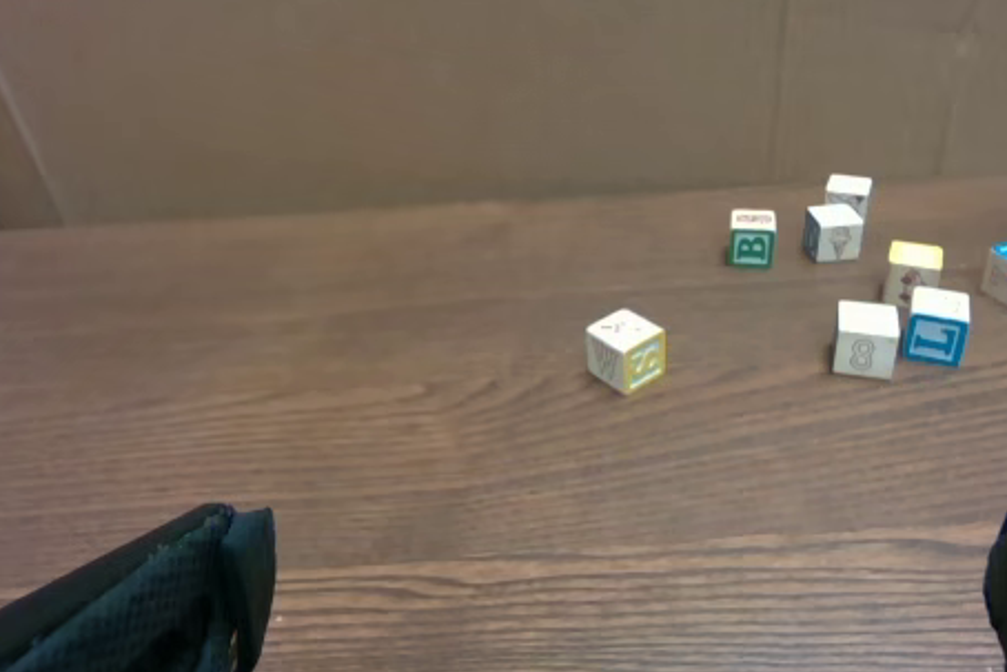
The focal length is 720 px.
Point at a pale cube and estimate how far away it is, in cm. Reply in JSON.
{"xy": [870, 324], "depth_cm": 37.7}
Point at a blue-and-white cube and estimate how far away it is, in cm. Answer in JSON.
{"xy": [939, 324], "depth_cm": 38.1}
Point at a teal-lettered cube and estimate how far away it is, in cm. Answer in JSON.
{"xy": [750, 222], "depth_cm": 48.8}
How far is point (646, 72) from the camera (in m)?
0.572
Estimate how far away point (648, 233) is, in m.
0.549
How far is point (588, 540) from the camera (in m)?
0.300
